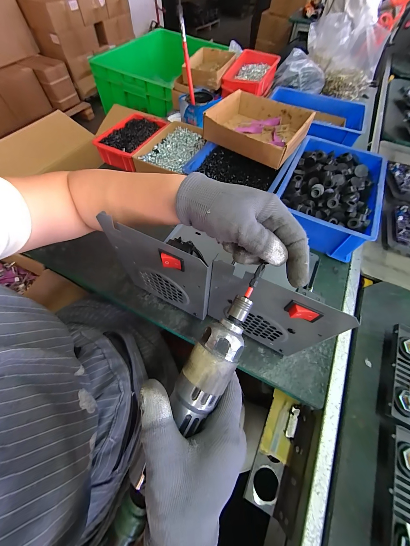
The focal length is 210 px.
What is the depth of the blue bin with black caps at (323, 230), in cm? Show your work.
Opposite edges: (347, 146), (317, 251)
Actual span ≈ 26.3 cm
Apparent span = √((347 - 317)² + (251 - 146)²) = 109 px
Depth = focal length · actual span / apparent span = 210 · 26.3 / 109 = 50.7 cm
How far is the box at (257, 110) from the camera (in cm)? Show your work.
Opposite edges: (211, 106), (300, 144)
Actual span ≈ 23.8 cm
Apparent span = √((300 - 211)² + (144 - 106)²) = 97 px
Depth = focal length · actual span / apparent span = 210 · 23.8 / 97 = 51.5 cm
